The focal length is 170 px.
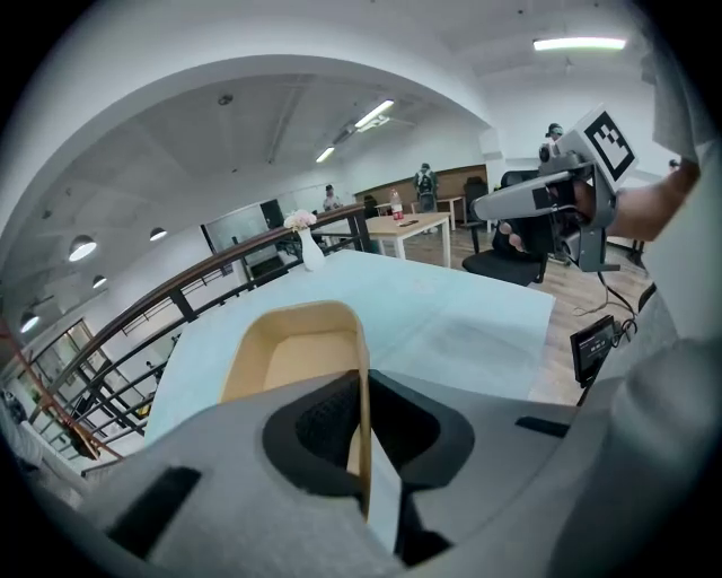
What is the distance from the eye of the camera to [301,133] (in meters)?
3.702

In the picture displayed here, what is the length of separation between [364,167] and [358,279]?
247.16 inches

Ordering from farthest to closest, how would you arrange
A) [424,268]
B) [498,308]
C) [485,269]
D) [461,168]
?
[461,168] > [485,269] > [424,268] > [498,308]

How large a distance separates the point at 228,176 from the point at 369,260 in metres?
6.446

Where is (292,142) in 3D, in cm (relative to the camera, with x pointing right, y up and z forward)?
(-205.1, 442.3, 403.3)

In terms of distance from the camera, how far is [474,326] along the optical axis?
303mm

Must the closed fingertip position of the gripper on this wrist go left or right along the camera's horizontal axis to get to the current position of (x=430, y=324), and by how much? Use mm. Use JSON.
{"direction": "right", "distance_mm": 140}

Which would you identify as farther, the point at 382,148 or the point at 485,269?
the point at 382,148

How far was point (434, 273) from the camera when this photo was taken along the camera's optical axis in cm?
52.4

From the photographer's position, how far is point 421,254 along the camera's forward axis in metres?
2.922

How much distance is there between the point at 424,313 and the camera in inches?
14.88

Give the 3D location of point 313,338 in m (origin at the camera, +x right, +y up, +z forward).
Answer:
(-0.044, -0.046, 0.150)

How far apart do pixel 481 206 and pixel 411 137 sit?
552.5cm

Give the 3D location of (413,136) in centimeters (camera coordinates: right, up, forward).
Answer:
(143.7, 415.2, 360.9)

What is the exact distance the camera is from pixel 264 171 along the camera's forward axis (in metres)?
4.654

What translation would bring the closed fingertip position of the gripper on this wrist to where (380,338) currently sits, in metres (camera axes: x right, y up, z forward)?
(0.034, -0.050, 0.235)

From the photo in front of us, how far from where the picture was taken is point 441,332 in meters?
0.315

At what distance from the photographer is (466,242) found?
302.7 cm

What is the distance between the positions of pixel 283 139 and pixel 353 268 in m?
5.434

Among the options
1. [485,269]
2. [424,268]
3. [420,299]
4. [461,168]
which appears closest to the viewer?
[420,299]

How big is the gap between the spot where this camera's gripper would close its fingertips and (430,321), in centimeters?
28.1

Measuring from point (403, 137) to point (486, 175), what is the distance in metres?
2.535

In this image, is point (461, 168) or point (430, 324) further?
point (461, 168)

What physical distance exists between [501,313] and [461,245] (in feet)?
10.502

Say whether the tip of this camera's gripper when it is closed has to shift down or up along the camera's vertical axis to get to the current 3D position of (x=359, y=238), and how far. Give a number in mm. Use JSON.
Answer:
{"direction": "up", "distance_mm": 433}

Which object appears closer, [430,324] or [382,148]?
[430,324]

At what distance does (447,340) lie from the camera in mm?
295
